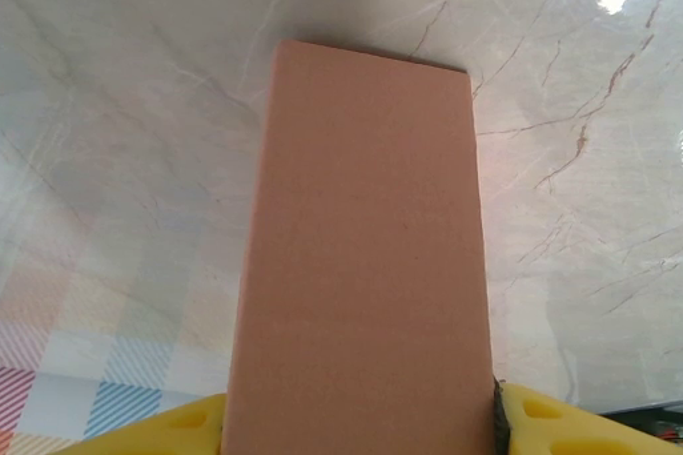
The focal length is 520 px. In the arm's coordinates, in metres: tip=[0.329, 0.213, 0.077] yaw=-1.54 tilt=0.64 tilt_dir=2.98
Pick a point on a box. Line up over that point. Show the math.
Box: at (356, 280)
Spot straight below the gripper: (395, 112)
Offset right in the image ≈ -0.003 m
Offset up in the image ≈ 0.019 m (measured in the arm's xy plane; from this camera angle, the point appears below the landing spot)
Image right, in the arm's axes = (cos(yaw), sin(yaw)) = (cos(-1.54), sin(-1.54)) = (0.031, -1.000)
Image up, in the arm's axes = (-sin(yaw), cos(yaw)) = (1.000, 0.031)
Move = offset right · image right + offset up · image up = -0.003 · (0.031, -1.000) + 0.019 · (1.000, 0.031) = (0.019, 0.004) m
Target = tip + move = (0.329, 0.213) + (0.019, 0.004) = (0.348, 0.217) m
Distance to move = √(0.019² + 0.004²) = 0.019 m
Lined up already (within 0.02 m)? 0.019 < 0.02, so yes
